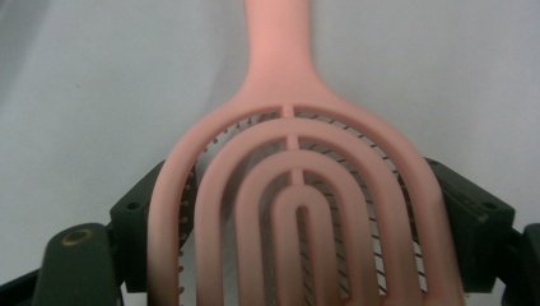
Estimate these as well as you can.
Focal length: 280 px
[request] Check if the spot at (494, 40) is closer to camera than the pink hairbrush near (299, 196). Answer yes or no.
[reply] No
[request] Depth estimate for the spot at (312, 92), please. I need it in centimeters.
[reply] Around 7.8cm.
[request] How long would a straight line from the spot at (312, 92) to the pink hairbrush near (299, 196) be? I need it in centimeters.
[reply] About 3.1cm.
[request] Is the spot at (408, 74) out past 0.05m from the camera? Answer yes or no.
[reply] Yes
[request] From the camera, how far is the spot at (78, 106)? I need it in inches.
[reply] The camera is 4.2in from the spot at (78, 106).
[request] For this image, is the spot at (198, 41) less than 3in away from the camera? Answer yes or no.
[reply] No
